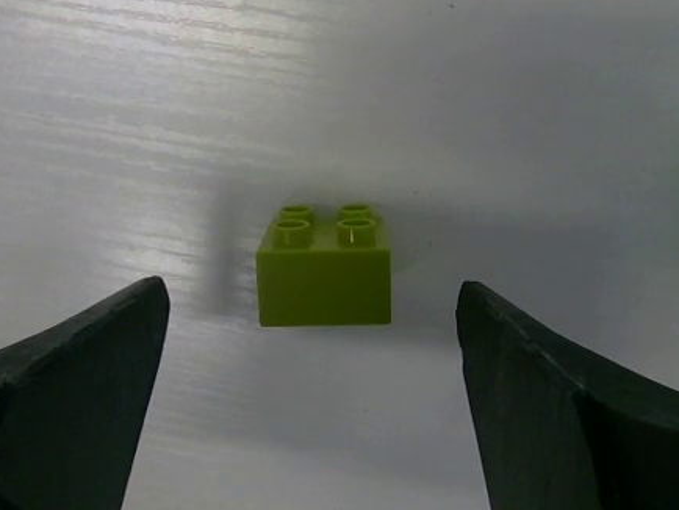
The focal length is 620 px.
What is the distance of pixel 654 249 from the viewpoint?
0.171m

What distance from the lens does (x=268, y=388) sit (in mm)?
185

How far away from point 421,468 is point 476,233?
76 millimetres

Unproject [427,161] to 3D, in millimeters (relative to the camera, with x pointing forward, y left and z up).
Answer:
(164, -24, 25)

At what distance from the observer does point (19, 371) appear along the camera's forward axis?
0.293 ft

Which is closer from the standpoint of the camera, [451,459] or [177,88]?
[177,88]

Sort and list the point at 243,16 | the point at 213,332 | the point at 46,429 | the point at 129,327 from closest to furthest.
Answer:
the point at 46,429 < the point at 129,327 < the point at 243,16 < the point at 213,332

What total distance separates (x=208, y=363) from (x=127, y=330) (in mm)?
61

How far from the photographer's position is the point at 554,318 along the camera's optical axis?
0.177 meters

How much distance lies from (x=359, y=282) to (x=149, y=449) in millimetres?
97

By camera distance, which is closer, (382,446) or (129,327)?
(129,327)

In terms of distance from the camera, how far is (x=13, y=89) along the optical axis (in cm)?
15.9

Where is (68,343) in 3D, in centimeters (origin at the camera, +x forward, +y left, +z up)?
(10.1, 4.4, -1.4)

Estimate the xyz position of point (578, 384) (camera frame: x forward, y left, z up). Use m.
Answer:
(0.085, -0.033, -0.018)

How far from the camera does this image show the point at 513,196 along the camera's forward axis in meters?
0.166

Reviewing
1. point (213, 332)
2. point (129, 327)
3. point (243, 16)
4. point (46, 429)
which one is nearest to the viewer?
point (46, 429)

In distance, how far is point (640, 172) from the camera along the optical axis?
164 millimetres

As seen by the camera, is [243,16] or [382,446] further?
[382,446]

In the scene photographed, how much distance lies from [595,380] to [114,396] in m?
0.085

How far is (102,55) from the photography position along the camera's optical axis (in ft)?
0.512

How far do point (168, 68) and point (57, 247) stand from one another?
0.060 m

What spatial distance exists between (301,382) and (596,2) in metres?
0.131

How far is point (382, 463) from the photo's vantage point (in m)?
0.193
